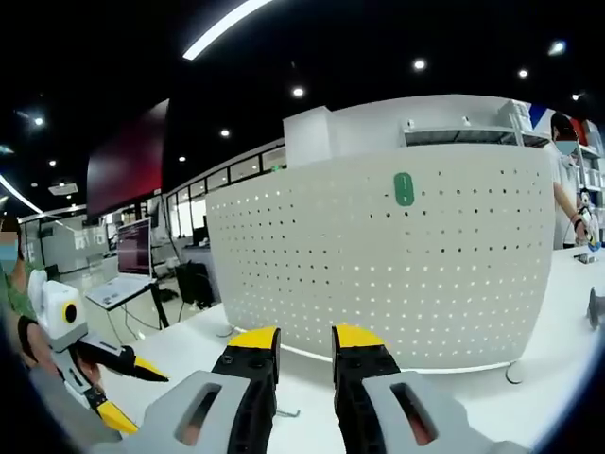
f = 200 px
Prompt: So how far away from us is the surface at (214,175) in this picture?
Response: 4.86 metres

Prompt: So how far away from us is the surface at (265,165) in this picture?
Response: 3.93 metres

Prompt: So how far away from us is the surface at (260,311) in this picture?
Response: 0.42 metres

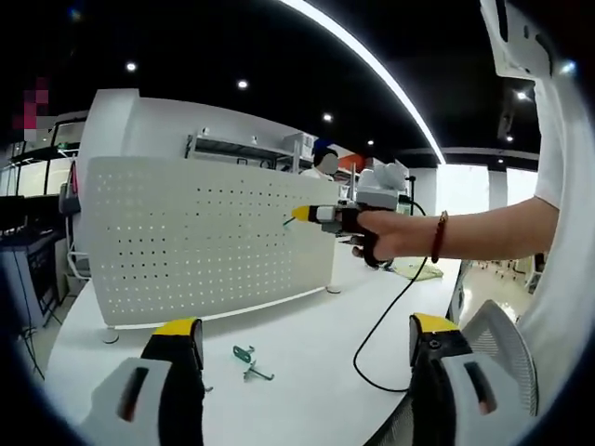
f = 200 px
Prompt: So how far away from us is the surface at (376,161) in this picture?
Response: 5.02 metres

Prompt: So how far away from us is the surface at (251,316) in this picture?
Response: 0.46 metres

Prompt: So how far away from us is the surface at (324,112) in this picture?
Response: 3.40 metres

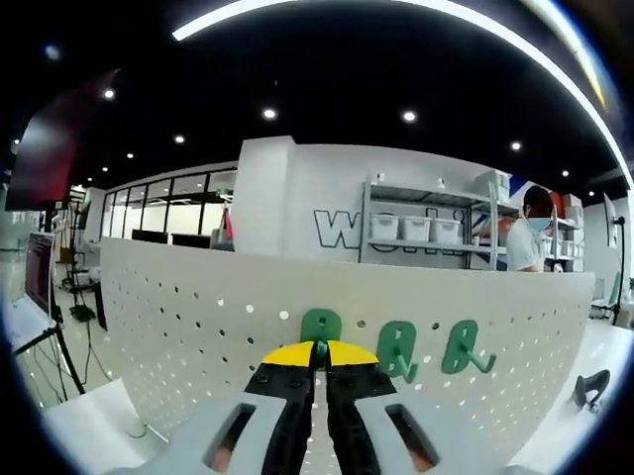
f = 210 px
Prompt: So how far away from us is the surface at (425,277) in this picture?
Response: 0.12 metres

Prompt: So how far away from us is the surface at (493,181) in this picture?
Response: 1.86 metres

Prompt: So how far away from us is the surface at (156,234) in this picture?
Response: 2.16 metres

